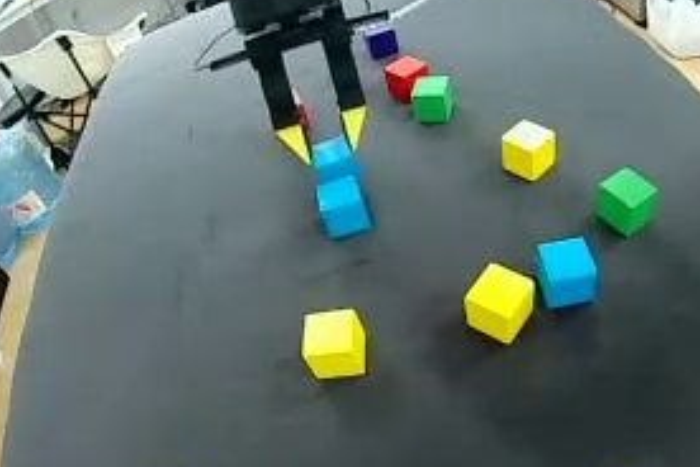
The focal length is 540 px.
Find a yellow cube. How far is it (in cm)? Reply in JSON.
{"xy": [500, 293], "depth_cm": 30.7}
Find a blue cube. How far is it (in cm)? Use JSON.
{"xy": [569, 275], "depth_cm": 30.5}
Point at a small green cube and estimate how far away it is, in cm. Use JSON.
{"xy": [625, 204], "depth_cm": 33.0}
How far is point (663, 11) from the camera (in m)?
1.613
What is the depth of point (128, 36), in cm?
172.7
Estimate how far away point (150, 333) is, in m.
0.378
